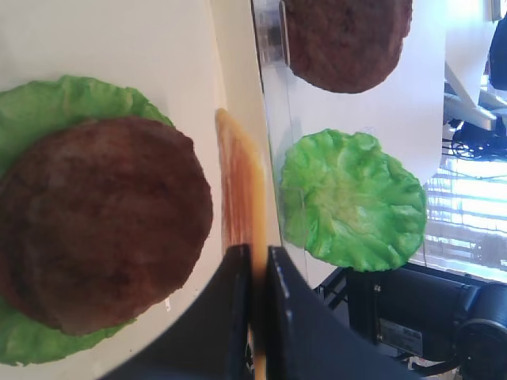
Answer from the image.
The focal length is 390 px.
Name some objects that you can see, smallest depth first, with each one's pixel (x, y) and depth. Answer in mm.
1. green lettuce leaf: [30, 112], 147 mm
2. brown burger patty: [101, 222], 153 mm
3. brown burger patty: [336, 46], 255 mm
4. green lettuce leaf: [345, 201], 298 mm

